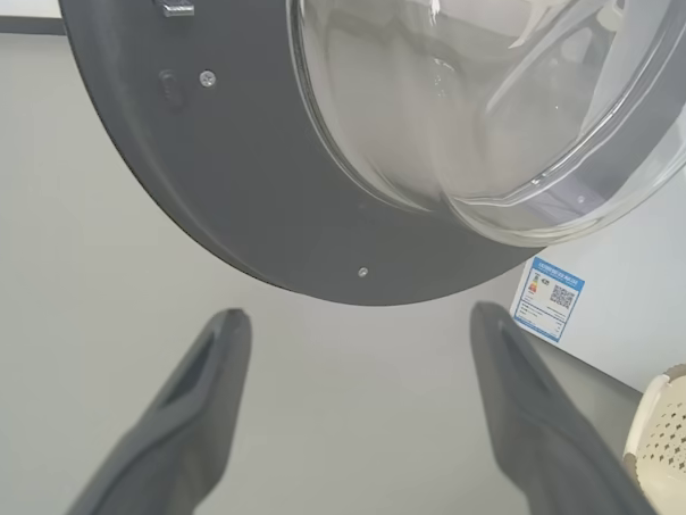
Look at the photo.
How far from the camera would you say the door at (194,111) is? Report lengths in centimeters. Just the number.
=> 24.4
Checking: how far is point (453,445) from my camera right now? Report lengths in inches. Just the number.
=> 23.4
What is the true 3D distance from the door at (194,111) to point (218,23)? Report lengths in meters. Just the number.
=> 0.040
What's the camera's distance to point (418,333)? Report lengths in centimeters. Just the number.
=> 71.8
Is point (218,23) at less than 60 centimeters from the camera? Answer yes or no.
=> yes
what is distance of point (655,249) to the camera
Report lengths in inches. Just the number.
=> 21.3
